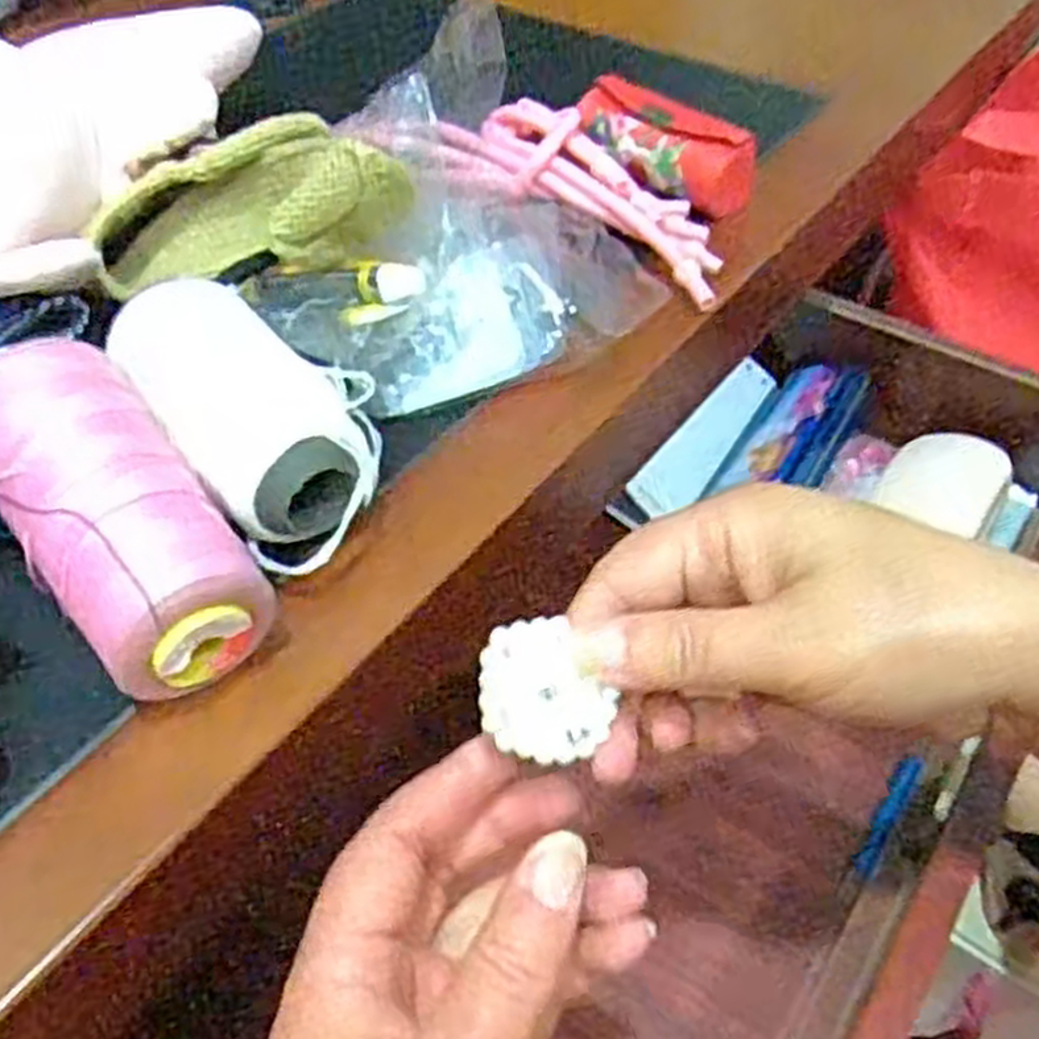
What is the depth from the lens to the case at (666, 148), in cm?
46.2
